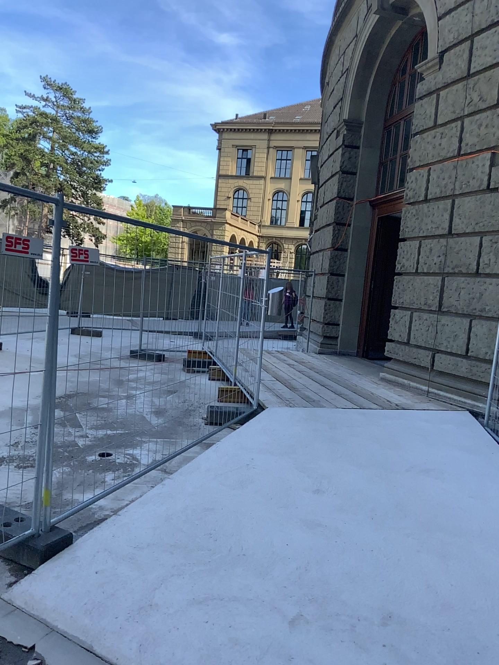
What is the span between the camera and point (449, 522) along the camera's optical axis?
141 inches

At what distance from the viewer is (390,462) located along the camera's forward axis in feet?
15.0

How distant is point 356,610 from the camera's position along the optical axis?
2.64 meters

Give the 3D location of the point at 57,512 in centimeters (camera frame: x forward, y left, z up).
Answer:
(350, 121, -118)

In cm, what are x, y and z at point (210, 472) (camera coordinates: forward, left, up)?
(414, 28, -111)

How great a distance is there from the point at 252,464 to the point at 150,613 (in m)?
1.88

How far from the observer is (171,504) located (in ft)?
11.7

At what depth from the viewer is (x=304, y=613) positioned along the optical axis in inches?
102

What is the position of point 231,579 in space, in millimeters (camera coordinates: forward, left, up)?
(2824, 88, -1299)

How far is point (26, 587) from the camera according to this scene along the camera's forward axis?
2.64 metres

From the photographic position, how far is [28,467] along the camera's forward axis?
420cm

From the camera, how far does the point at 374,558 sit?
3.09 m

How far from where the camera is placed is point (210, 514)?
3475 mm

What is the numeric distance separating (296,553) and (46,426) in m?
1.55
